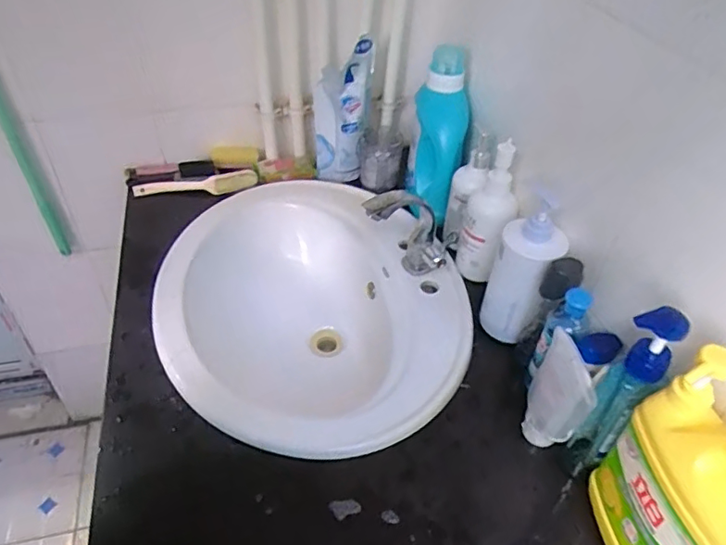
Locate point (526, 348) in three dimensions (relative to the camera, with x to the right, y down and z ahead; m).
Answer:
(0.216, 0.100, 0.718)

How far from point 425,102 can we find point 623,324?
17.79 inches

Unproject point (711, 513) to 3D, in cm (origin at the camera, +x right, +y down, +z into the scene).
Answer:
(27.1, 18.8, 42.2)

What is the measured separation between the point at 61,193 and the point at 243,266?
18.24 inches

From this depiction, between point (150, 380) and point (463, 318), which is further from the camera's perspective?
point (463, 318)

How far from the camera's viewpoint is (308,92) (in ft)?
3.20

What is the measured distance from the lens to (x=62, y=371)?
4.882ft

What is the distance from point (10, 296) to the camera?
1316 millimetres

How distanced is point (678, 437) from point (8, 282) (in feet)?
4.54

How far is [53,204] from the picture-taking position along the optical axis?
1.11 m

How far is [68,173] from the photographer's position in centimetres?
105.7

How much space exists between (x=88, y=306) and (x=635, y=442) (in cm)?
126.5

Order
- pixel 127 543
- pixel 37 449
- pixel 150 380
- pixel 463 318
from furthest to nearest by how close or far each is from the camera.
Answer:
pixel 37 449, pixel 463 318, pixel 150 380, pixel 127 543

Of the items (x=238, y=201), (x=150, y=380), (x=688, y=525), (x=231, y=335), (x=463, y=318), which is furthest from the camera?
(x=238, y=201)

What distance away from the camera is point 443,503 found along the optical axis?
1.952 ft

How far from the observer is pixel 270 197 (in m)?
0.99

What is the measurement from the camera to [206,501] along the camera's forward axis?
583 millimetres

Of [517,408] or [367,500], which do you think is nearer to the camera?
[367,500]

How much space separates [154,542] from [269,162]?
2.228 ft

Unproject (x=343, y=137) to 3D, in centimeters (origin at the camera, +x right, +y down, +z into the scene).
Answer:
(-3.6, -24.2, 97.8)

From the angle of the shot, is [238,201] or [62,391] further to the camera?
[62,391]

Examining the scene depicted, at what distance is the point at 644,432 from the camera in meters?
0.49

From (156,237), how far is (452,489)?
604 mm
